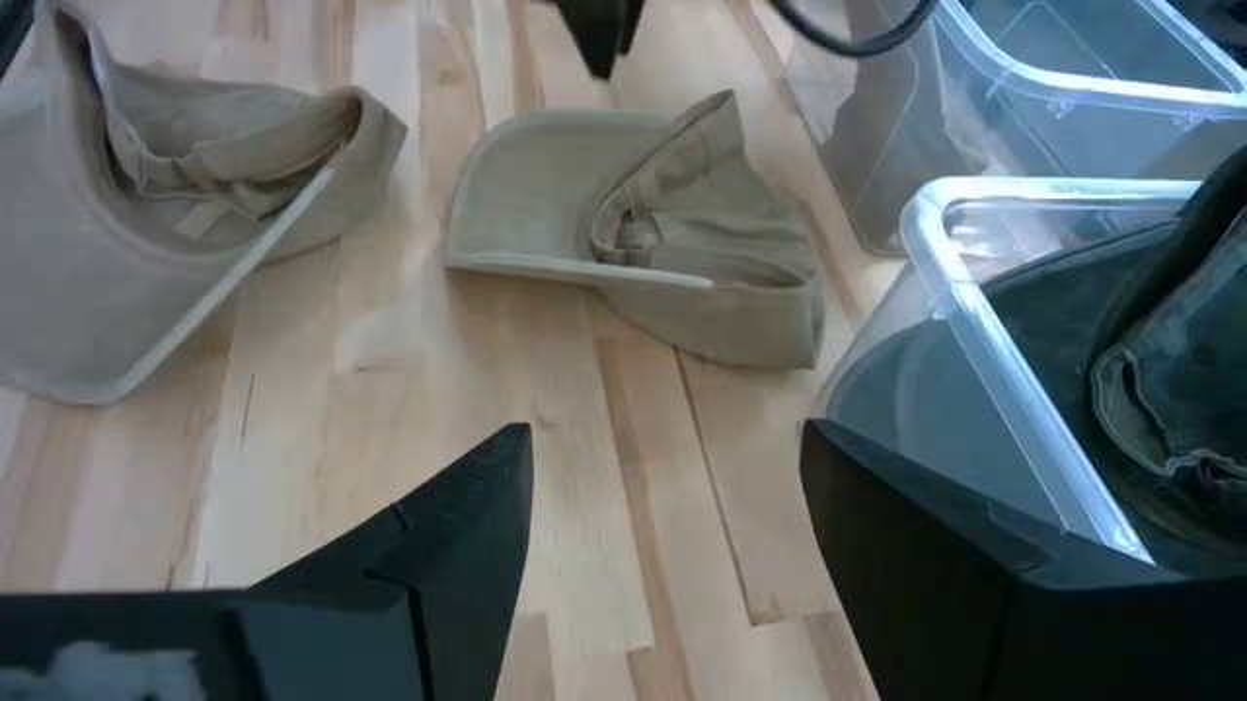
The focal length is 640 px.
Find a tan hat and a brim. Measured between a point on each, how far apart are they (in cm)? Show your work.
Tan hat: at (616, 201), depth ≈ 38.4 cm
Brim: at (542, 158), depth ≈ 38.7 cm
Difference in the image plane ≈ 5.3 cm
Depth difference = 38.7 - 38.4 = 0.3 cm
Distance = √(difference in the image plane² + depth difference²) = √(5.3² + 0.3²) = 5.3 cm
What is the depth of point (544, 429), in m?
0.310
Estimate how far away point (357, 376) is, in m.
0.305
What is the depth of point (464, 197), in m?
0.381
